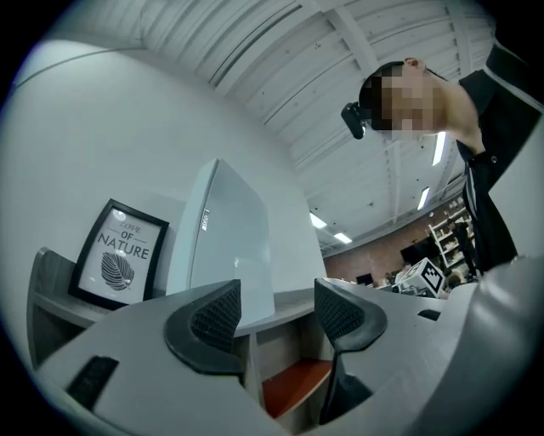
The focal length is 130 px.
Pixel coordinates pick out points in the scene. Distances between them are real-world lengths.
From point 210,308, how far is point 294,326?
0.501 m

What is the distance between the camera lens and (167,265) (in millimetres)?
225

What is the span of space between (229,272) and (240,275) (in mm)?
28

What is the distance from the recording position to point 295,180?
109.4cm

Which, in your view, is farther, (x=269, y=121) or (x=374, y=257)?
(x=374, y=257)

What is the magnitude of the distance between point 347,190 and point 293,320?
101.30 inches

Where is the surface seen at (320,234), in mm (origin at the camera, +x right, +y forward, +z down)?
(1480, 3915, 515)

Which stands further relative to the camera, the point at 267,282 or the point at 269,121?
the point at 269,121

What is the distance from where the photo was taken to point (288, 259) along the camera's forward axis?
539 mm

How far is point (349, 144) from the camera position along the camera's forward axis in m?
1.523

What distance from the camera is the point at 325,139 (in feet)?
4.870

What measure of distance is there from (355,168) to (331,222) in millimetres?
1818

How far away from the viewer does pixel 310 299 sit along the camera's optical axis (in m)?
0.491

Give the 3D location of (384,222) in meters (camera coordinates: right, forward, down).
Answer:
(3.965, 3.780, 0.155)

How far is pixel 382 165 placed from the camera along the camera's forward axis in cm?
181.6

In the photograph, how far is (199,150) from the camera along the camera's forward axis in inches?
17.06

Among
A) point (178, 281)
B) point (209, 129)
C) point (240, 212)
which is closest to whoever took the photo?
point (178, 281)

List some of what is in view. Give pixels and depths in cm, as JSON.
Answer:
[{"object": "board", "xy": [230, 248], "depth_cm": 21.9}]
